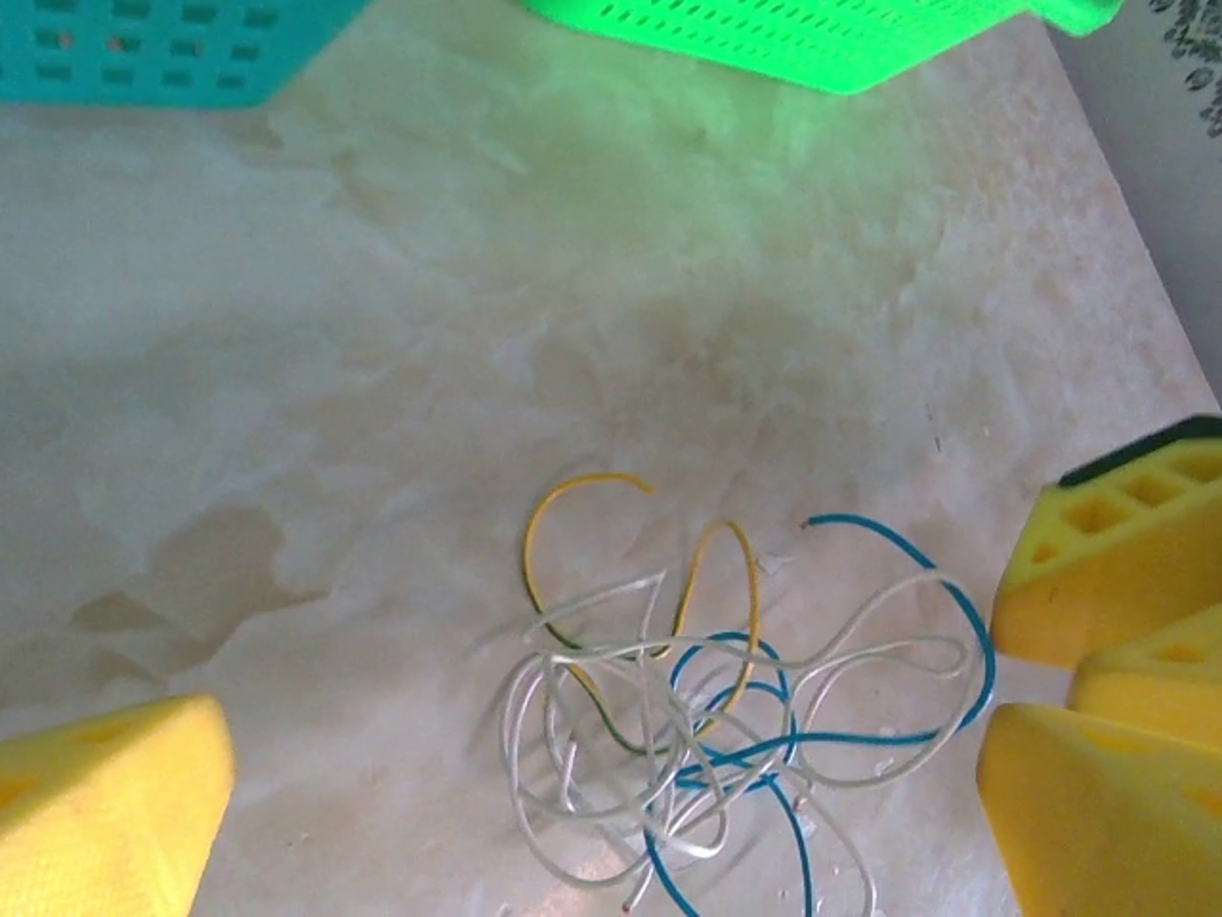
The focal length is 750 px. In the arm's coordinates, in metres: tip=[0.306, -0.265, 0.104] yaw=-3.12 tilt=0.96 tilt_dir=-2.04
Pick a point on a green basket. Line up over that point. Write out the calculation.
Green basket: pixel (833, 46)
Spot straight below the gripper: (379, 737)
Error right in the image ~ 0.127 m
Error up in the image ~ 0.237 m
Image right, in the arm's axes = (cos(yaw), sin(yaw)) = (cos(-3.12), sin(-3.12)) = (-1.000, -0.022)
Image up, in the arm's axes = (-sin(yaw), cos(yaw)) = (0.022, -1.000)
Move = error right * image right + error up * image up = 0.127 * (-1.000, -0.022) + 0.237 * (0.022, -1.000) = (-0.122, -0.240) m
New position = tip + move = (0.306, -0.265) + (-0.122, -0.240) = (0.184, -0.505) m
Length of the move = sqrt((-0.122)**2 + (-0.240)**2) = 0.269 m
Already lined up (within 0.02 m)? 0.269 >= 0.02, so no
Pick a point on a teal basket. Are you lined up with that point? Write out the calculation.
Teal basket: pixel (83, 52)
Spot straight below the gripper: (379, 737)
Error right in the image ~ -0.078 m
Error up in the image ~ 0.117 m
Image right, in the arm's axes = (cos(yaw), sin(yaw)) = (cos(-3.12), sin(-3.12)) = (-1.000, -0.022)
Image up, in the arm's axes = (-sin(yaw), cos(yaw)) = (0.022, -1.000)
Move = error right * image right + error up * image up = -0.078 * (-1.000, -0.022) + 0.117 * (0.022, -1.000) = (0.081, -0.115) m
New position = tip + move = (0.306, -0.265) + (0.081, -0.115) = (0.387, -0.380) m
Length of the move = sqrt(0.081**2 + (-0.115)**2) = 0.141 m
Lined up (within 0.02 m)? 0.141 >= 0.02, so no
